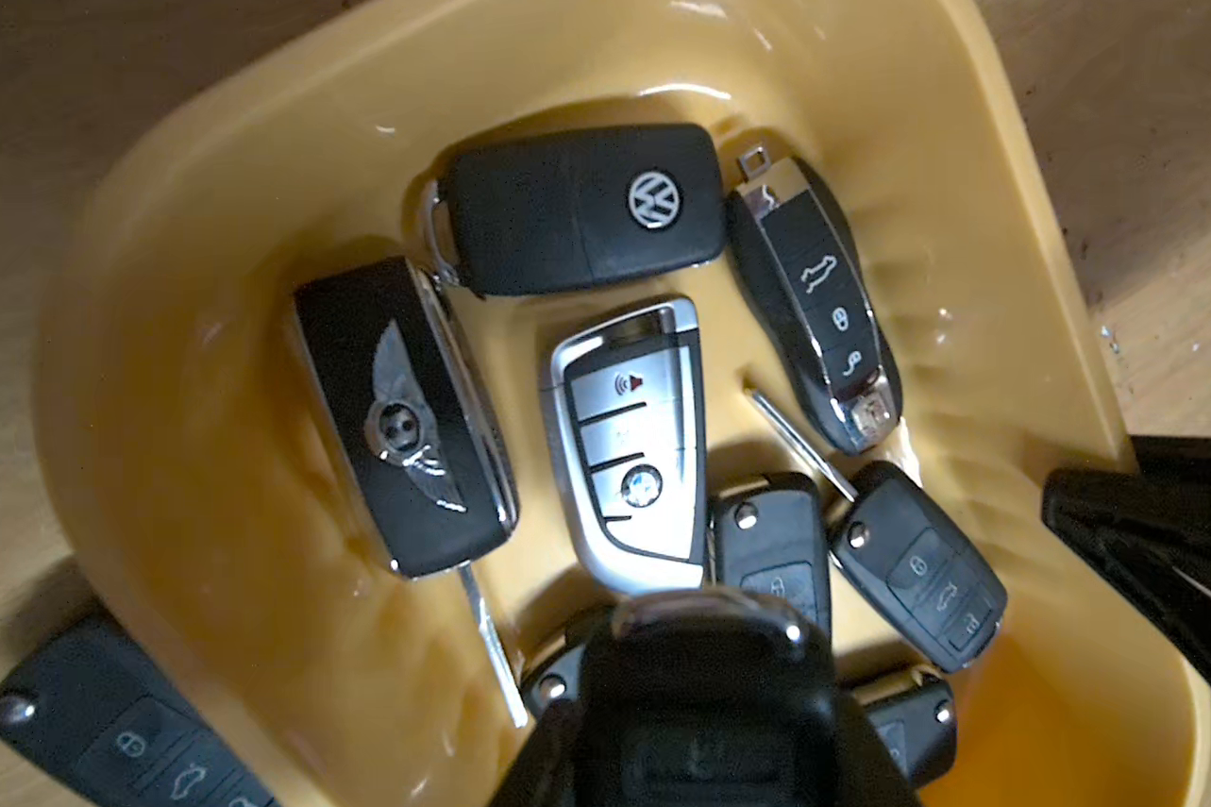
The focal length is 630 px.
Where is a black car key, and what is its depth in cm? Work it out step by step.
Location: (575, 210)
Edge pixels: (427, 235), (721, 185)
Span in the image = sqrt((721 - 427)**2 + (235 - 185)**2) = 298 px
Actual span ~ 7.1 cm
Depth = focal length * actual span / span in the image = 630 * 7.1 / 298 = 15.0 cm
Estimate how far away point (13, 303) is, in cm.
13.0
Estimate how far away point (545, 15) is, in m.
0.114
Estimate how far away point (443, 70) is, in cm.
11.1
